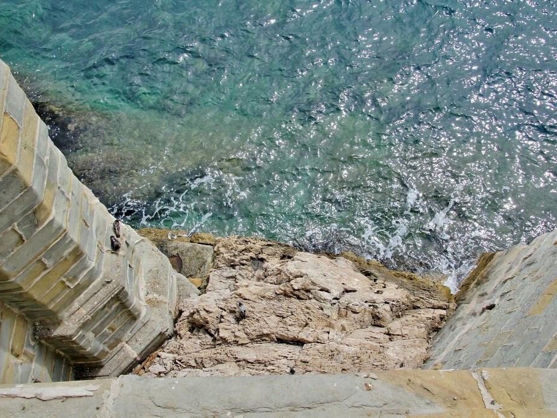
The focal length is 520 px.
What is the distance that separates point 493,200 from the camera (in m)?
8.16

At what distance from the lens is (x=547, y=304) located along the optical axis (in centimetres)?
412

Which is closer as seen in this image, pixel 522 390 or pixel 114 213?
pixel 522 390

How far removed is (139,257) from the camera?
5.12 meters

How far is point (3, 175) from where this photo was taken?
3.07 meters

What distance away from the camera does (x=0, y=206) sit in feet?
10.3

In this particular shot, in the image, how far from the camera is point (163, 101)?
9815 mm

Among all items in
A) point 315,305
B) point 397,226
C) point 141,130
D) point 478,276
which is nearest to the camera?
point 315,305

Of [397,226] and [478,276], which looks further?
[397,226]

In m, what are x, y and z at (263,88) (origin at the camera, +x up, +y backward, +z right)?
(2.25, -9.78, -0.27)

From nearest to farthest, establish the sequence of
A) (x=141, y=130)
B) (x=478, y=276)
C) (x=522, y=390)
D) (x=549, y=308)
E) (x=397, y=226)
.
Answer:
(x=522, y=390), (x=549, y=308), (x=478, y=276), (x=397, y=226), (x=141, y=130)

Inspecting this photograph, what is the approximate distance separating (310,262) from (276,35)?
601cm

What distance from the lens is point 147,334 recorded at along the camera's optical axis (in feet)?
16.4

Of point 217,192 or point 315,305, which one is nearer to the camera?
point 315,305

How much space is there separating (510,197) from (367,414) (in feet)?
20.6

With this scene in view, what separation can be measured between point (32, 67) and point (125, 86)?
7.10ft

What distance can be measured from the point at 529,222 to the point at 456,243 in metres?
1.24

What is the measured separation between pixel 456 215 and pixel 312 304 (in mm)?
3649

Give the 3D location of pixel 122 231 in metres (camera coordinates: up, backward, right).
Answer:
(-0.21, -4.72, -1.40)

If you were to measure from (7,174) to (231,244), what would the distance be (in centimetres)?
382

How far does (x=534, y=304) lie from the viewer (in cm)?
427

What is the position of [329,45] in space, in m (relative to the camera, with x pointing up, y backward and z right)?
(3.24, -10.31, 1.01)

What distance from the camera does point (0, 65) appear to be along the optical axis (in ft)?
10.5
